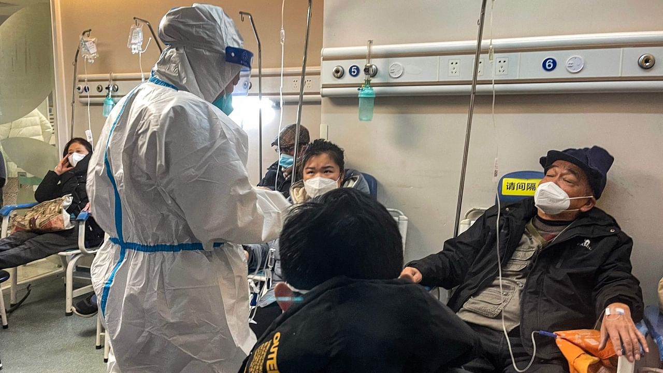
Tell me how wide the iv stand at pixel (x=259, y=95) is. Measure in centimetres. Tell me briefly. Roughly 13 centimetres.
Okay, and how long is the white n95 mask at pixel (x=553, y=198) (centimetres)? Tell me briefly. around 20 centimetres
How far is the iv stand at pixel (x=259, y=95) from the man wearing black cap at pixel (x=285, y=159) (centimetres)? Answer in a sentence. I get 34 centimetres.
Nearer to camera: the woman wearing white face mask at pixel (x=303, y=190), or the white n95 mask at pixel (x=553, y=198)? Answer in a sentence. The white n95 mask is closer.
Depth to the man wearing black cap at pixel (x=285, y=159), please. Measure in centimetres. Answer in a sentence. It's about 271 centimetres away.
